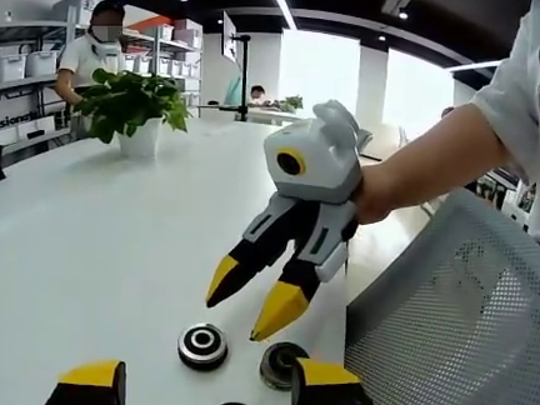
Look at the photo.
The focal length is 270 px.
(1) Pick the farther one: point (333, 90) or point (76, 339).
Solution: point (333, 90)
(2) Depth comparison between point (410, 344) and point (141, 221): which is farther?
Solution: point (141, 221)
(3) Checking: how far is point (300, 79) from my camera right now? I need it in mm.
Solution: 4785 mm
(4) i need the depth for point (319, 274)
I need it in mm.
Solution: 191 mm
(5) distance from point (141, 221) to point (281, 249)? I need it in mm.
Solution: 263 mm
